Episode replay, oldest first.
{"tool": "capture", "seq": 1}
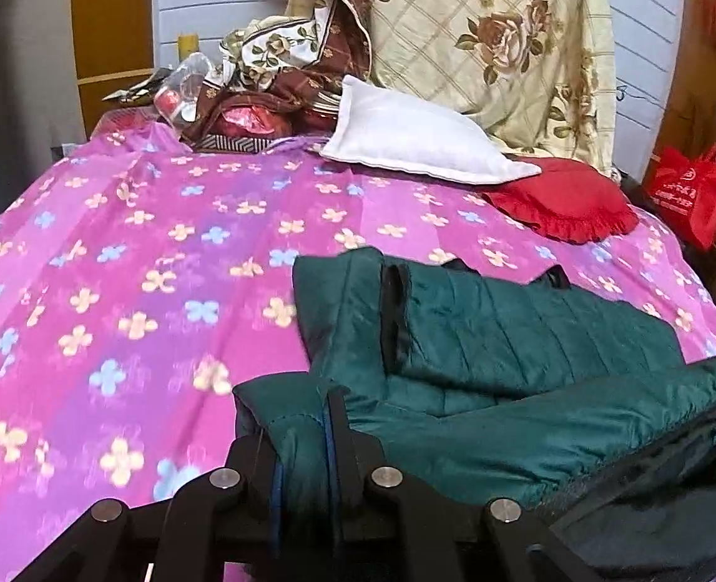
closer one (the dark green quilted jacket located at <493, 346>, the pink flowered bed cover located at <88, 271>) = the dark green quilted jacket
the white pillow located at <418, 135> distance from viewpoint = 0.715 m
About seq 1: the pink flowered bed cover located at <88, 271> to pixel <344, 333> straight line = 0.343 m
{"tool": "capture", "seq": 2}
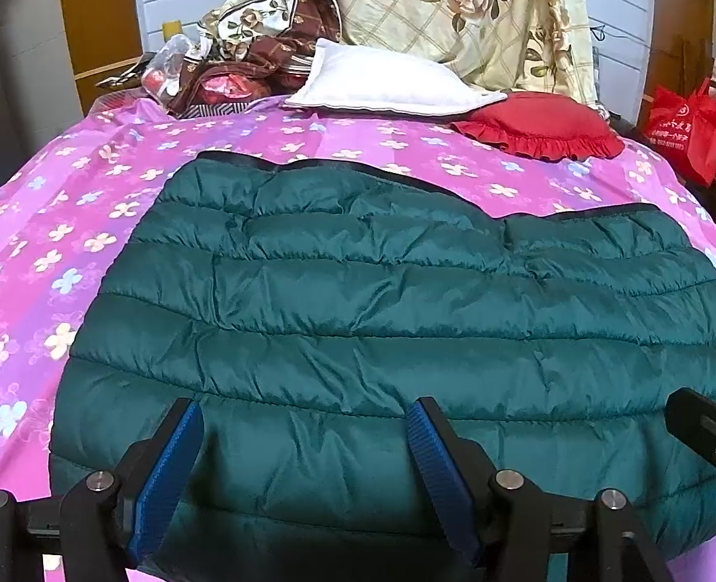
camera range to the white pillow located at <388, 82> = 0.693 m
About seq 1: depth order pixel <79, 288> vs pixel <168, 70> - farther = pixel <168, 70>
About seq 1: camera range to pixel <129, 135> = 0.716 m
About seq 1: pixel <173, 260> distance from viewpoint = 0.438 m
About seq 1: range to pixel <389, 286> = 0.336 m
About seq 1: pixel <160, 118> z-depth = 0.816 m
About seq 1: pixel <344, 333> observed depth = 0.308 m
